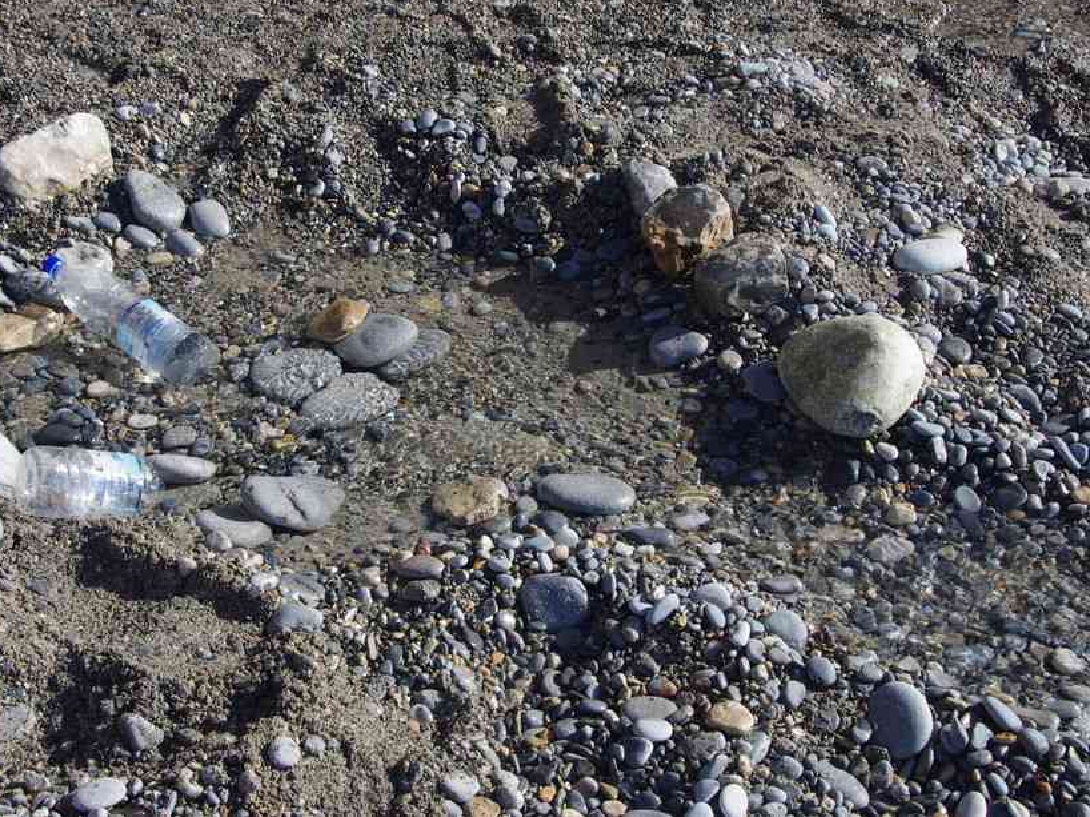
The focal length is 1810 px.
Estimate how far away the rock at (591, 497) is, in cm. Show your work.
Opposite edges: (536, 495), (636, 495)
Real size: about 12.8 cm
Size in the image = 636 - 536 = 100 px
Distance from the camera = focal length * real size / size in the image = 1810 * 12.8 / 100 = 231.7 cm
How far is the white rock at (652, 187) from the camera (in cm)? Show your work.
Opposite edges: (629, 204), (670, 170)
Real size: about 8.0 cm
Size in the image = sqrt((670 - 629)^2 + (204 - 170)^2) = 53 px
Distance from the camera = focal length * real size / size in the image = 1810 * 8.0 / 53 = 273.2 cm
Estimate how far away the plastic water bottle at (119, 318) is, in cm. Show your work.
Opposite edges: (44, 259), (202, 374)
Real size: about 28.1 cm
Size in the image = sqrt((202 - 44)^2 + (374 - 259)^2) = 195 px
Distance from the camera = focal length * real size / size in the image = 1810 * 28.1 / 195 = 260.8 cm
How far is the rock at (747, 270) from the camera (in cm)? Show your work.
Opposite edges: (693, 273), (790, 274)
Real size: about 14.0 cm
Size in the image = sqrt((790 - 693)^2 + (274 - 273)^2) = 97 px
Distance from the camera = focal length * real size / size in the image = 1810 * 14.0 / 97 = 261.2 cm
